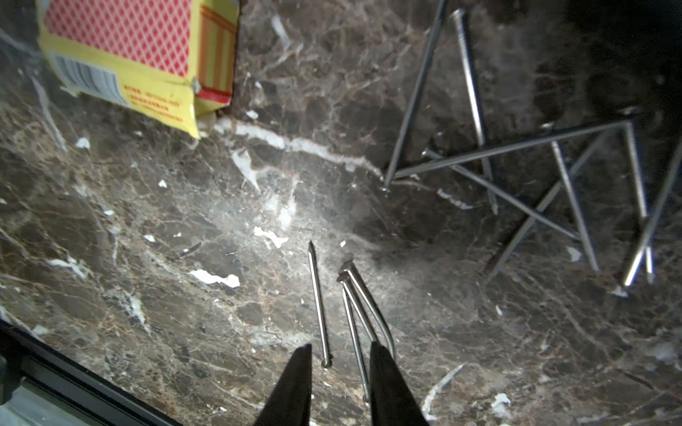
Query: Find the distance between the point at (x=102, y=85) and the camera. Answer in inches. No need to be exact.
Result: 4 inches, roughly.
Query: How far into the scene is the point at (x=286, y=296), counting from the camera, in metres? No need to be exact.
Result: The depth is 0.14 metres.
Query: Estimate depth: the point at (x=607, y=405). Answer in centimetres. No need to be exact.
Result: Looks like 13 centimetres.
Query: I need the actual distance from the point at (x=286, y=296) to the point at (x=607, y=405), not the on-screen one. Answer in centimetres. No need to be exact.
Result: About 18 centimetres apart.
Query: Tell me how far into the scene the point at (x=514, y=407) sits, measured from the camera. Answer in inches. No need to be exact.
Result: Roughly 5 inches.
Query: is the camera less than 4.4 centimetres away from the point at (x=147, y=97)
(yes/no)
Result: No
